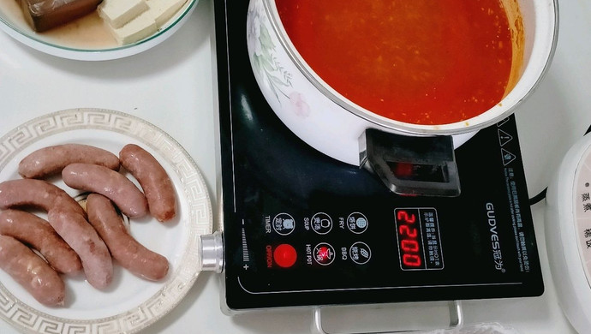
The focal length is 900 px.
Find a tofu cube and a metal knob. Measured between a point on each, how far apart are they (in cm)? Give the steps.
Tofu cube: pixel (136, 28), depth ≈ 85.4 cm
Metal knob: pixel (212, 252), depth ≈ 79.6 cm
Offset across the image ≈ 22.2 cm
Depth offset = 85.4 - 79.6 = 5.8 cm
Straight-line distance = √(offset across the image² + depth offset²) = √(22.2² + 5.8²) = 22.9 cm
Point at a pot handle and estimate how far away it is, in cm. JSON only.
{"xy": [411, 163], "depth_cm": 71.8}
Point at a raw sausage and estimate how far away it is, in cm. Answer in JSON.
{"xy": [64, 158], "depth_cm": 81.8}
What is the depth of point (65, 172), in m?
0.810
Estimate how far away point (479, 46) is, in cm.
79.9
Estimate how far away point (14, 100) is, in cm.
85.7
